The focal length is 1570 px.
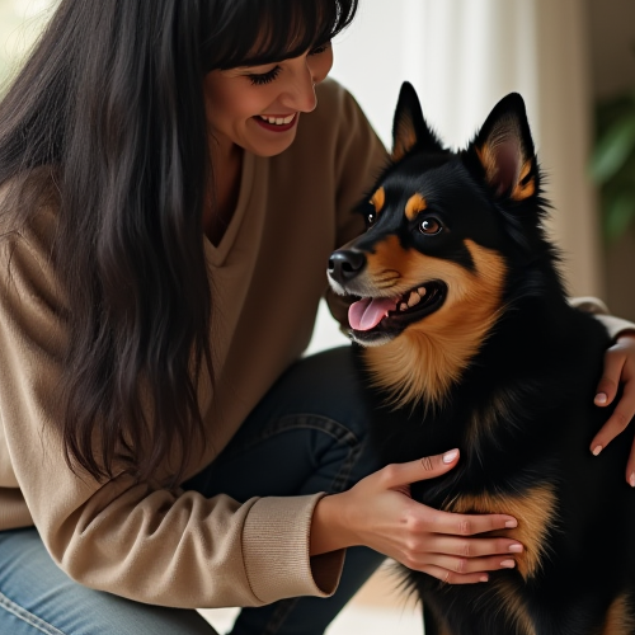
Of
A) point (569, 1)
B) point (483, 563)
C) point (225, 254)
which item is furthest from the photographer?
point (569, 1)

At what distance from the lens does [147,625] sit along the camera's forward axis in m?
1.77

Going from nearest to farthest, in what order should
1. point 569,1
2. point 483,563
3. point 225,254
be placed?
point 483,563 → point 225,254 → point 569,1

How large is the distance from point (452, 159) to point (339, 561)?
464 mm

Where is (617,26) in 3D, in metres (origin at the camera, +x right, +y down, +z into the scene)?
(0.93, -0.91, 4.86)

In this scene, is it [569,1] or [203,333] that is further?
[569,1]

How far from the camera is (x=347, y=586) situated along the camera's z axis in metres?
2.01

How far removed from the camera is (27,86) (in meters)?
1.81

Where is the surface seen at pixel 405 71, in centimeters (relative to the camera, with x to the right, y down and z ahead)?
(24, -65, 418)

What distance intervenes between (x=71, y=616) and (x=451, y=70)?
100 inches

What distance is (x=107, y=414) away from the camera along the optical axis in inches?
66.2

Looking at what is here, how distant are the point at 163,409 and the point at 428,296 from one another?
312 millimetres

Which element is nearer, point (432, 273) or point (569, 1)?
point (432, 273)

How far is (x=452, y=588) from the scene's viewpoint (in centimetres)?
174

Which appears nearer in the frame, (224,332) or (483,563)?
(483,563)

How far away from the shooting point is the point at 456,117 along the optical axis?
13.3ft

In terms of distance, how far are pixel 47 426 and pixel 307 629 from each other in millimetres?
503

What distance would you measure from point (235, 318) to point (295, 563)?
16.0 inches

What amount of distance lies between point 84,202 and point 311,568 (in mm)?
468

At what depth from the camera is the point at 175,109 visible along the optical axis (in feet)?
5.53

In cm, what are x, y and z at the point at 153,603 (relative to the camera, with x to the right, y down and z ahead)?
(-18, 32, 176)

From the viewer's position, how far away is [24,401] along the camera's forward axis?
1736 millimetres

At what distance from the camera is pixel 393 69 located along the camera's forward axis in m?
4.23
